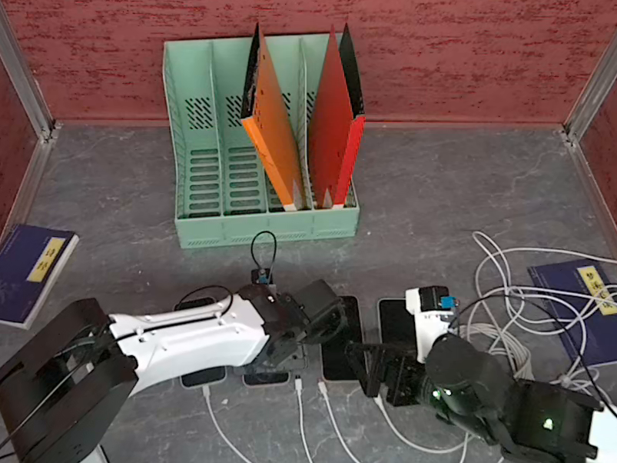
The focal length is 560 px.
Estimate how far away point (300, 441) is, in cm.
82.0
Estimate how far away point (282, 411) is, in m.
0.854
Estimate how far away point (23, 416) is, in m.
0.460
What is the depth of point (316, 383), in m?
0.872
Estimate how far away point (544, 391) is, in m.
0.579
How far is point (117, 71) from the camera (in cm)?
116.5
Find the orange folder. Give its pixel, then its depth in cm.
(264, 118), 85.8 cm
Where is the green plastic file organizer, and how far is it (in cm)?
(223, 194), 111.3 cm
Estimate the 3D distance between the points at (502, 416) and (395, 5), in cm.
73.5
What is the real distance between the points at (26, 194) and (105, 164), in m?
0.179
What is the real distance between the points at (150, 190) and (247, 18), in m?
0.387
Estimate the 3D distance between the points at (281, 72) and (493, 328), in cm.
58.7
